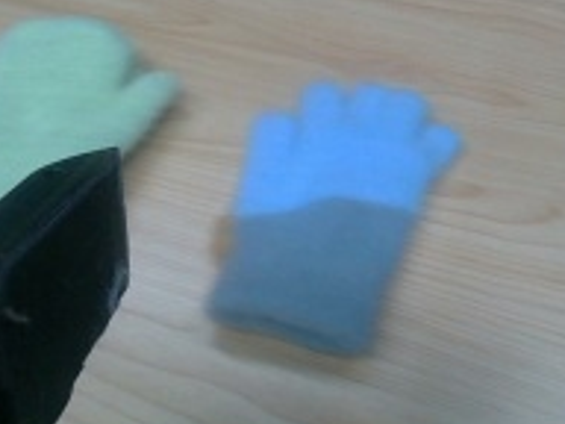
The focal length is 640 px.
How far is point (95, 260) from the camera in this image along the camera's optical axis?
0.272 feet

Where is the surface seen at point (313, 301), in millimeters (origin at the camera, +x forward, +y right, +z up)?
(220, 11, -30)

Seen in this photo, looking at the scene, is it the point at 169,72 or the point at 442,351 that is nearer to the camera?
the point at 442,351

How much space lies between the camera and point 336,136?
0.272m

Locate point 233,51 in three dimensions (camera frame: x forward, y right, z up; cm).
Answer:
(31.7, -2.4, 8.1)

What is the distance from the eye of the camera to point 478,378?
8.71 inches

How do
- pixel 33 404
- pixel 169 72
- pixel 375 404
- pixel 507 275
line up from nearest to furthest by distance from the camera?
pixel 33 404
pixel 375 404
pixel 507 275
pixel 169 72

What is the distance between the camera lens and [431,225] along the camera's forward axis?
0.256 m

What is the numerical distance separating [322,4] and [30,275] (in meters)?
0.298

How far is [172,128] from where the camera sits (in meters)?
0.289

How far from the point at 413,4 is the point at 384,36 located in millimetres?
33

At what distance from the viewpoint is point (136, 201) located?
266 mm

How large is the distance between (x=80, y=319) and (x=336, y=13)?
284 millimetres

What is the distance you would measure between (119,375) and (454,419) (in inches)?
4.46

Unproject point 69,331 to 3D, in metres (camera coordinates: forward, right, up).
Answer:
(0.078, -0.025, -0.014)

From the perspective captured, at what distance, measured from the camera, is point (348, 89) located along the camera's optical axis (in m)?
0.296

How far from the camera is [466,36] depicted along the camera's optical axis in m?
0.321

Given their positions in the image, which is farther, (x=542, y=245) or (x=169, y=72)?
(x=169, y=72)

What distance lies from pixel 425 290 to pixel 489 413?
48 millimetres

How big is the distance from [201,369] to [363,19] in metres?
0.200

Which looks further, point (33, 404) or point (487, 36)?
point (487, 36)

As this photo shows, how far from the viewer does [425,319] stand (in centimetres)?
23.3

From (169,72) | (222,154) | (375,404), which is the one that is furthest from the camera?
(169,72)
